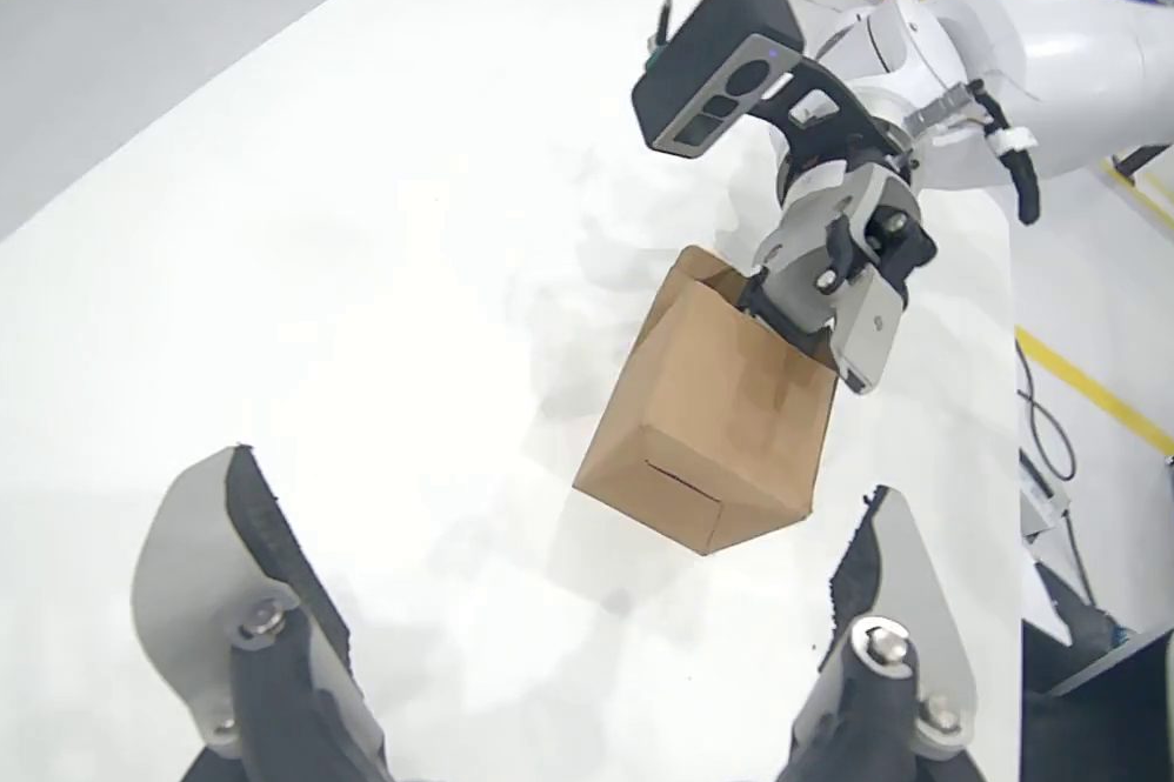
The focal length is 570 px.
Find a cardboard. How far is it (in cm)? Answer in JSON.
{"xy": [709, 435], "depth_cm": 22.4}
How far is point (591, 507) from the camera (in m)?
0.283
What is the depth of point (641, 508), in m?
0.276
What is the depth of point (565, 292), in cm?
32.6
